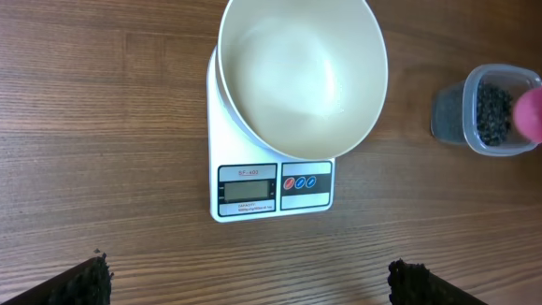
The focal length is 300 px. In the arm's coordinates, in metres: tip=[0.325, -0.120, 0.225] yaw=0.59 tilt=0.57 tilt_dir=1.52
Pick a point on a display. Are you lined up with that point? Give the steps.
Display: at (251, 190)
Where the gripper would land: (175, 199)
Error right in the image ~ 0.080 m
Error up in the image ~ 0.009 m
Image right, in the arm's axes = (cos(yaw), sin(yaw)) = (cos(0.59), sin(0.59)) = (0.831, 0.556)
Image up, in the arm's axes = (-sin(yaw), cos(yaw)) = (-0.556, 0.831)
Move = error right * image right + error up * image up = 0.080 * (0.831, 0.556) + 0.009 * (-0.556, 0.831) = (0.061, 0.052) m
Target = tip + move = (0.325, -0.120) + (0.061, 0.052) = (0.386, -0.068) m
Distance to move = sqrt(0.061**2 + 0.052**2) = 0.080 m
Lined up (within 0.02 m)? 0.080 >= 0.02, so no
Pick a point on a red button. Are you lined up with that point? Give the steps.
Red button: at (289, 182)
Where the gripper would land: (175, 199)
Error right in the image ~ 0.123 m
Error up in the image ~ 0.017 m
Image right, in the arm's axes = (cos(yaw), sin(yaw)) = (cos(0.59), sin(0.59)) = (0.831, 0.556)
Image up, in the arm's axes = (-sin(yaw), cos(yaw)) = (-0.556, 0.831)
Move = error right * image right + error up * image up = 0.123 * (0.831, 0.556) + 0.017 * (-0.556, 0.831) = (0.093, 0.083) m
Target = tip + move = (0.325, -0.120) + (0.093, 0.083) = (0.418, -0.037) m
Distance to move = sqrt(0.093**2 + 0.083**2) = 0.125 m
Lined up (within 0.02 m)? 0.125 >= 0.02, so no
